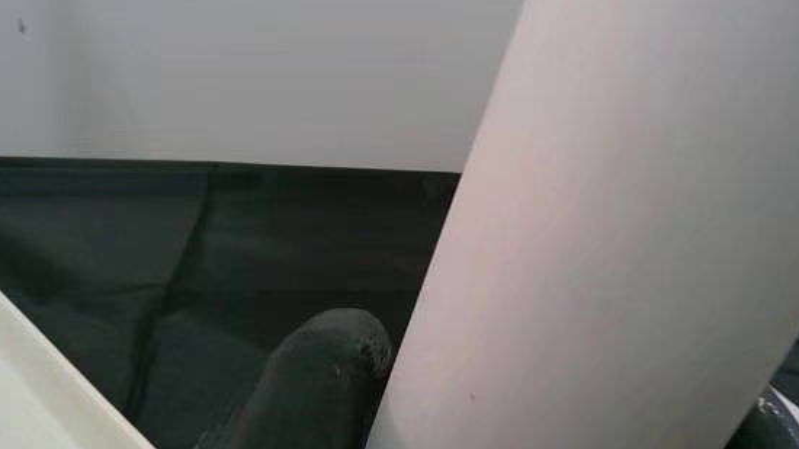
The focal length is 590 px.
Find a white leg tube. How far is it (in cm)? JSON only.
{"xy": [690, 148], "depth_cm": 5.5}
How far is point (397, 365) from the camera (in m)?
0.066
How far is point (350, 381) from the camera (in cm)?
6.7
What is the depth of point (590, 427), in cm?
5.5
